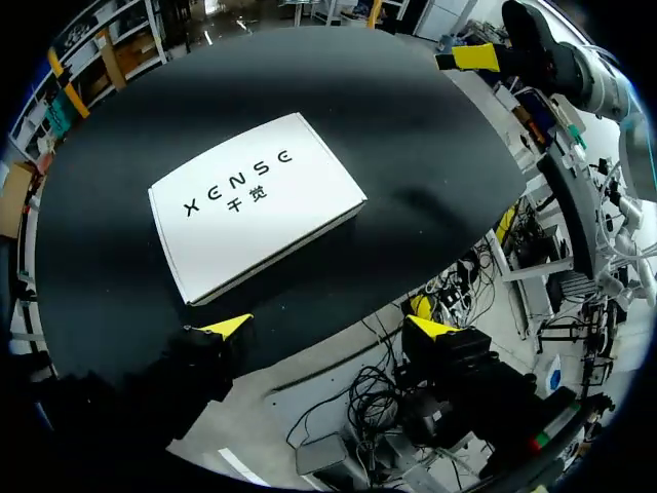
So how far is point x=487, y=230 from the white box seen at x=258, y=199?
33.5 centimetres.
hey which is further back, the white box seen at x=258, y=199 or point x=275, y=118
Point x=275, y=118.
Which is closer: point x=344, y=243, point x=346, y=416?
Point x=344, y=243.
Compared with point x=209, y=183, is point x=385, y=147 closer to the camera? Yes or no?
No.
